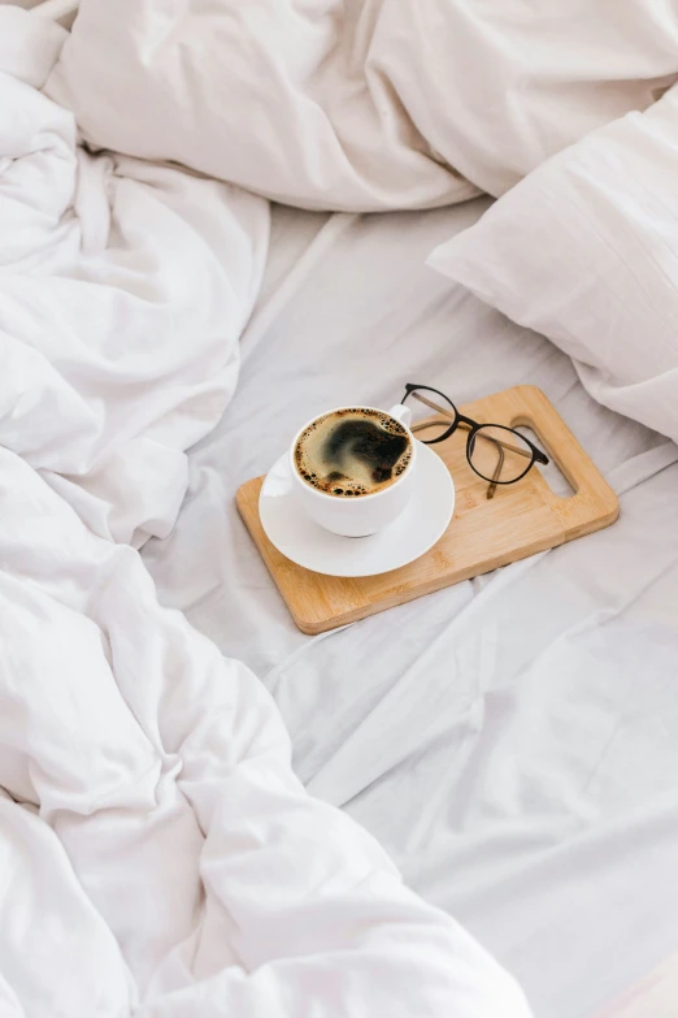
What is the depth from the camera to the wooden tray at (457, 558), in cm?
71.3
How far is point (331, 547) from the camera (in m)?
0.706
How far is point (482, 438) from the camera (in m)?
0.768
